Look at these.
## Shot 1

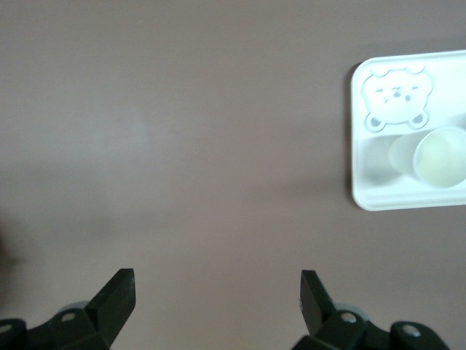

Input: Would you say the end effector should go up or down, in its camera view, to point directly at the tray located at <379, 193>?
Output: up
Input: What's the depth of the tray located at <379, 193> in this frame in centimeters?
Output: 43.2
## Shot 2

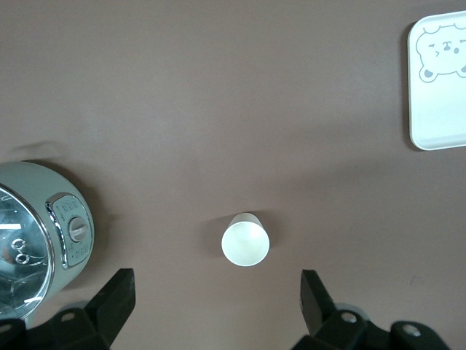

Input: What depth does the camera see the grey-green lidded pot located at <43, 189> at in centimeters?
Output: 44.3
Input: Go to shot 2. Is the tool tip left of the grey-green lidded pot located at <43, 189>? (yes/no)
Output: no
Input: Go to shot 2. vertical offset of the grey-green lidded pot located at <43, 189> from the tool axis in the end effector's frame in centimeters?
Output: 1.9 up
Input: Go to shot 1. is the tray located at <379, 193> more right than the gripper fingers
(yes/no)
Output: yes
